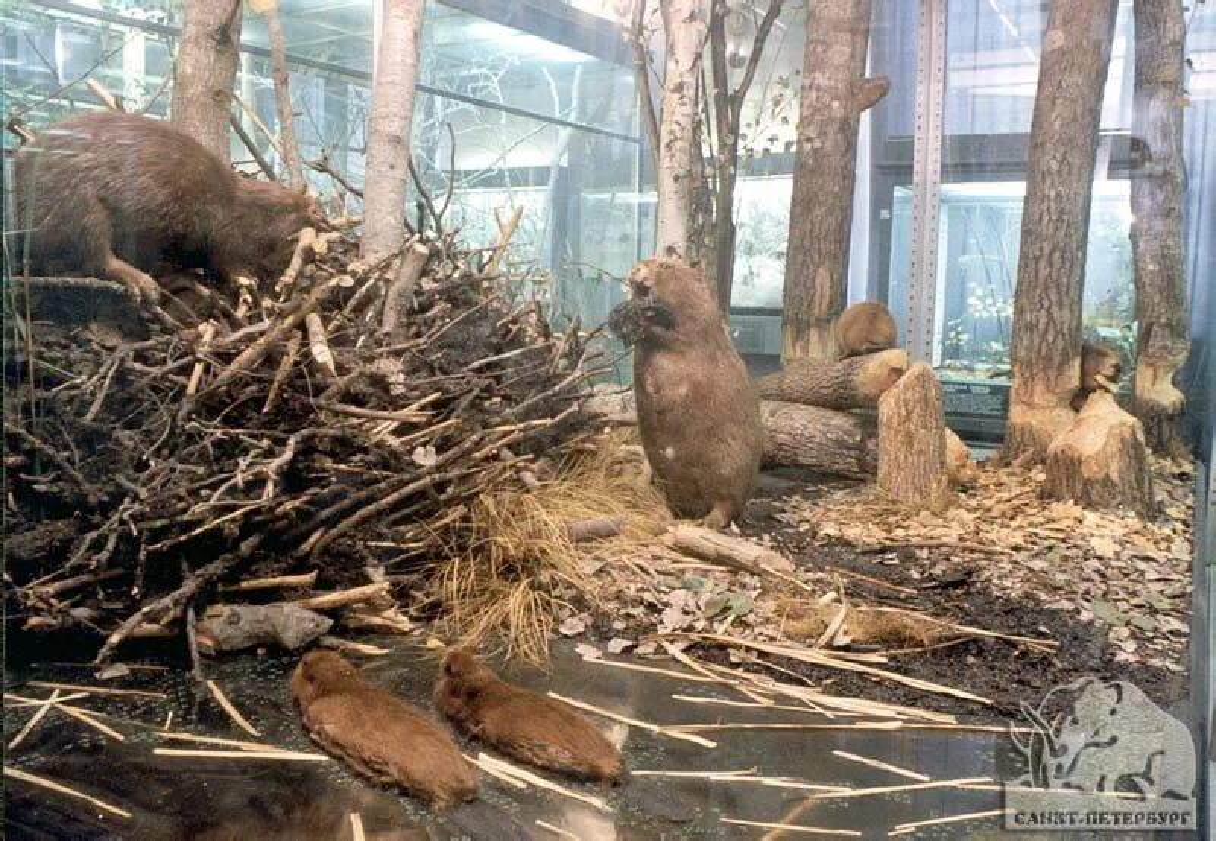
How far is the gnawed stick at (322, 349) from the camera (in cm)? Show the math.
Edge pixels: (309, 313), (330, 377)
True size ≈ 24.3 cm
Size in pixels = √((330 - 309)² + (377 - 313)²) = 67 px
Focal length ≈ 1070 px
Depth = focal length × true size / size in pixels = 1070 × 24.3 / 67 = 388.1 cm
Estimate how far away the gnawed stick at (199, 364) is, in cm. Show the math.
Edge pixels: (210, 321), (191, 397)
True size ≈ 27.2 cm
Size in pixels = √((210 - 191)² + (397 - 321)²) = 78 px
Depth = focal length × true size / size in pixels = 1070 × 27.2 / 78 = 373.1 cm
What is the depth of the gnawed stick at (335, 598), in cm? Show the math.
Edge pixels: (292, 602), (389, 583)
True size ≈ 34.0 cm
Size in pixels = √((389 - 292)² + (602 - 583)²) = 99 px
Depth = focal length × true size / size in pixels = 1070 × 34.0 / 99 = 367.5 cm
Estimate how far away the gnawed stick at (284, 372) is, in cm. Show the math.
Edge pixels: (299, 330), (268, 413)
True size ≈ 31.3 cm
Size in pixels = √((299 - 268)² + (413 - 330)²) = 89 px
Depth = focal length × true size / size in pixels = 1070 × 31.3 / 89 = 376.3 cm
